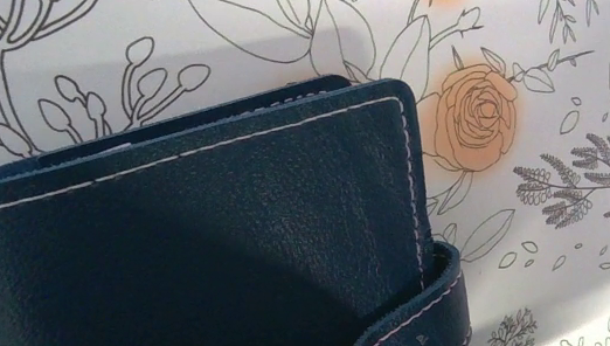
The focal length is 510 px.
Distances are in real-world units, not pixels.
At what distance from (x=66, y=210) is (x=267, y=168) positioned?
30 mm

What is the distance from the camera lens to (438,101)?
0.117 m

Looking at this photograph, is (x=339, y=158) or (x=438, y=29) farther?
(x=438, y=29)

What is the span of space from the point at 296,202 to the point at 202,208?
1.6 cm

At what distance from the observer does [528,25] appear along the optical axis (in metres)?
0.125

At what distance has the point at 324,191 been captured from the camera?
90 mm

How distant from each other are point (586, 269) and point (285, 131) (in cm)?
11.4

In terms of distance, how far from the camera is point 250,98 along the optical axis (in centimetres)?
9.8

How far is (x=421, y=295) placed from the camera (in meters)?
0.100

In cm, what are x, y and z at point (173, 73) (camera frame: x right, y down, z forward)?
(-2.3, -1.8, 9.3)

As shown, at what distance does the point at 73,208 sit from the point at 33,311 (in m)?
0.016

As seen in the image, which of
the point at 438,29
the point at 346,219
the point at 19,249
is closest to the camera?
the point at 19,249

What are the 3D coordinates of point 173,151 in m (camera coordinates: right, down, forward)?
(-0.019, -0.003, 0.078)

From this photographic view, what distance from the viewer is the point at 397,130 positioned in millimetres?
95

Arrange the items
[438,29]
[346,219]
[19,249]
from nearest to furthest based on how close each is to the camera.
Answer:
1. [19,249]
2. [346,219]
3. [438,29]

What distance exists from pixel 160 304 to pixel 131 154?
0.078 ft

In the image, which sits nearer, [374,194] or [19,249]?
[19,249]

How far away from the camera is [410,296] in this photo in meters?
0.102

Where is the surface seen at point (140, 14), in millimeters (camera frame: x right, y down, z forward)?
(-28, -27, 90)

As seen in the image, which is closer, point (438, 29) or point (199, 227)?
point (199, 227)

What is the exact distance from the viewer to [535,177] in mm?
132

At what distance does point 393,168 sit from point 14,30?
0.217 feet

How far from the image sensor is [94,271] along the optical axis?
7.6 cm
